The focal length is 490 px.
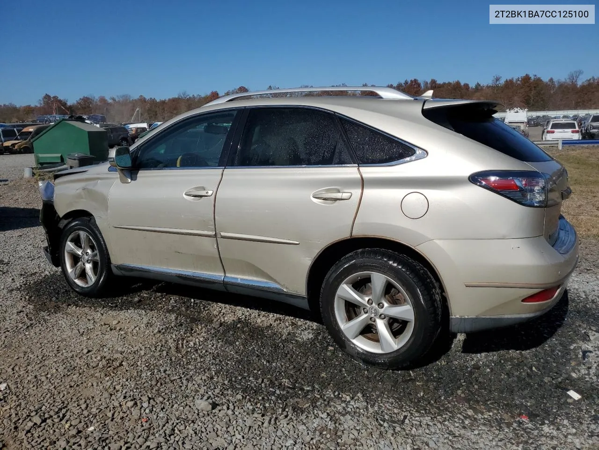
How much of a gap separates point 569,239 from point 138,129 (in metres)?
37.3

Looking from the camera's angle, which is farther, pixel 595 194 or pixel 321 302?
pixel 595 194

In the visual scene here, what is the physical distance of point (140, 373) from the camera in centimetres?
315

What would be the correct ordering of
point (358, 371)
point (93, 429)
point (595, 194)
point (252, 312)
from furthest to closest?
point (595, 194)
point (252, 312)
point (358, 371)
point (93, 429)

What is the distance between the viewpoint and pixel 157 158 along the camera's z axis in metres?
4.07

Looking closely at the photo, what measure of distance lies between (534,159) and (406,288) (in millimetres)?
1111

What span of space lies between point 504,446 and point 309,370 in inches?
48.0

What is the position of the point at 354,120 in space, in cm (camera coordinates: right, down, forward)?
(36, -69, 321)

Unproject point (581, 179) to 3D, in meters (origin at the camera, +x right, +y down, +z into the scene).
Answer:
(6.75, -1.08, 11.70)

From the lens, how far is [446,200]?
9.11ft

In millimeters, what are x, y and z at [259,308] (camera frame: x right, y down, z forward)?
(-341, 716, 4211)

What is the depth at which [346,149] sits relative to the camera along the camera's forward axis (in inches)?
126

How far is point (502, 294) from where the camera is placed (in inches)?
109

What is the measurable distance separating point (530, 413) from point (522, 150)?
60.6 inches

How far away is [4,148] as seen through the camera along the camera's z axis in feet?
97.3

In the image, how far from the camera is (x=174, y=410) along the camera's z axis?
2768 mm

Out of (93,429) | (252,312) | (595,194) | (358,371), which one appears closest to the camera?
(93,429)

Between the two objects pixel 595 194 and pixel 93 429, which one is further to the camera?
pixel 595 194

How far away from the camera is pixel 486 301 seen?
2805 millimetres

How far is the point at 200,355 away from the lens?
11.1 ft

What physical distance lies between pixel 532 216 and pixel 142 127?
124 ft

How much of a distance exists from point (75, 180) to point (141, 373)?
7.01ft
